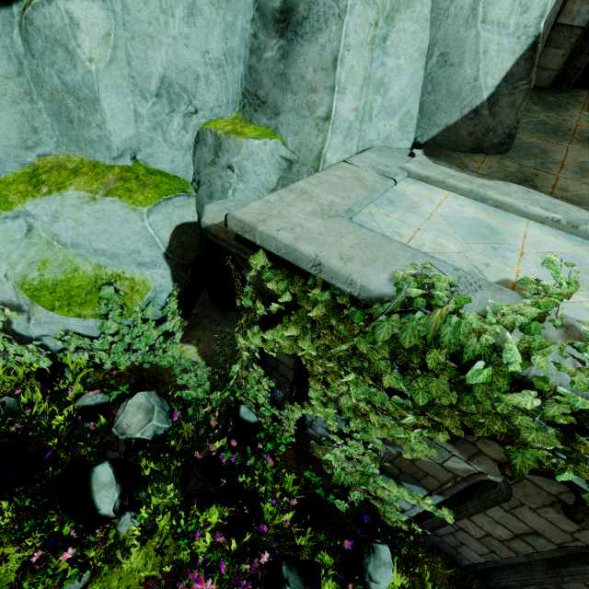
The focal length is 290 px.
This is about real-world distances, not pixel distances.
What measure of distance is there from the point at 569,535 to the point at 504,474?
857 mm

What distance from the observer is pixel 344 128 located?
4.12 meters

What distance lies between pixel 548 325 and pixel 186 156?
5258 mm

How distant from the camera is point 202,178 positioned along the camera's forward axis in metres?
5.00

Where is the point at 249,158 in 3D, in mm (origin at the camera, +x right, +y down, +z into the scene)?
(-670, -2038, 4422)

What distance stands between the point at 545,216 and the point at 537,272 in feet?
4.23

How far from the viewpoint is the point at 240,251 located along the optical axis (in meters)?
3.59

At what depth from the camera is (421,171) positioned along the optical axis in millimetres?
4074

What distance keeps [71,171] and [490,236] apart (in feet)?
18.9

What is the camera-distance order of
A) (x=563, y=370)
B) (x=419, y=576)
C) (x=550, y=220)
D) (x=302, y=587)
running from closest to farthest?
(x=563, y=370) < (x=302, y=587) < (x=550, y=220) < (x=419, y=576)

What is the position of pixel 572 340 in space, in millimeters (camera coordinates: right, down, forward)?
(1920, 314, 2031)

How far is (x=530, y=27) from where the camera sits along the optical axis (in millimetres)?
3896

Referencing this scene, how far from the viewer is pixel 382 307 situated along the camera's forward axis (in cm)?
204

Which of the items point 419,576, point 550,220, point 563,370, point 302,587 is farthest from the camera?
point 419,576

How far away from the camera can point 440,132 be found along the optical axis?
464 cm

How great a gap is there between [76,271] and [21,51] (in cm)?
294

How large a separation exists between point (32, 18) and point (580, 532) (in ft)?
26.2

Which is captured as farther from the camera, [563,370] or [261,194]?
[261,194]

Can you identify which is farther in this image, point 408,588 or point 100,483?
point 408,588

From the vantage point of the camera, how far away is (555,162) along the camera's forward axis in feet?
14.8

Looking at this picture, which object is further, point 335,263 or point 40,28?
point 40,28

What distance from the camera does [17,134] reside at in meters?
4.20

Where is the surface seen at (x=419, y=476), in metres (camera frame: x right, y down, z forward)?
(1.55, 2.26, 3.67)
